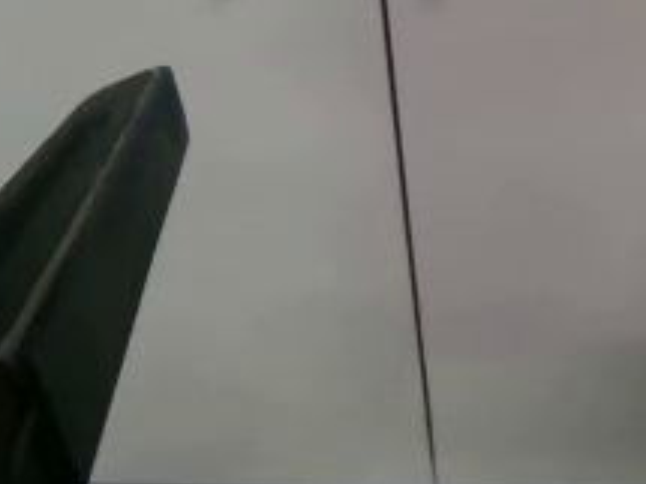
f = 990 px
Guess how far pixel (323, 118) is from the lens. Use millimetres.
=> 426 mm
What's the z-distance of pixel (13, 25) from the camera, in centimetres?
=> 40.8 cm
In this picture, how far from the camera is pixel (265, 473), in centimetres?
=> 70.5 cm
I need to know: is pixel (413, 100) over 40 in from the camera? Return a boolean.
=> false
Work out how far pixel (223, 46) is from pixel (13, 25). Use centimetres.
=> 8.5 cm
